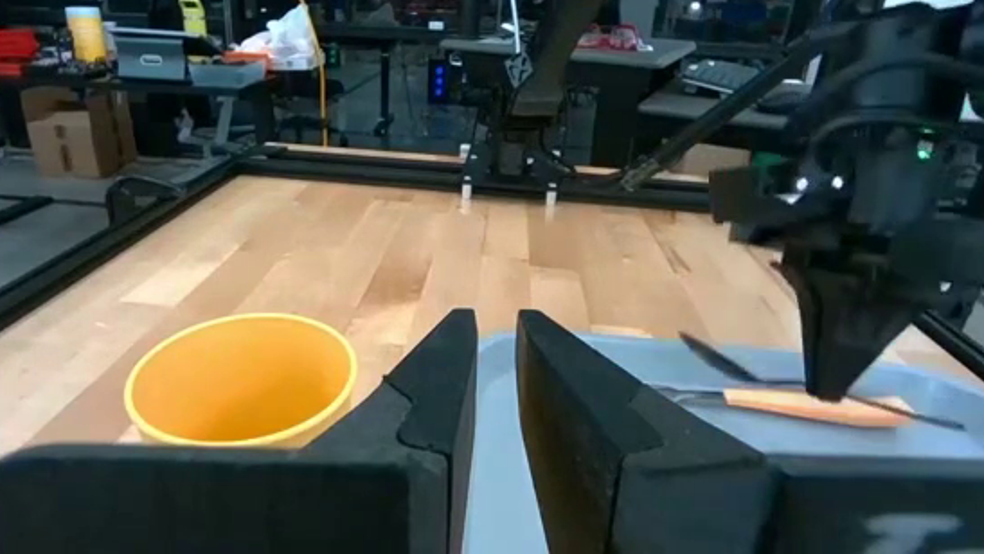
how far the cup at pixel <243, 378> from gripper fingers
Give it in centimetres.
17.1 centimetres
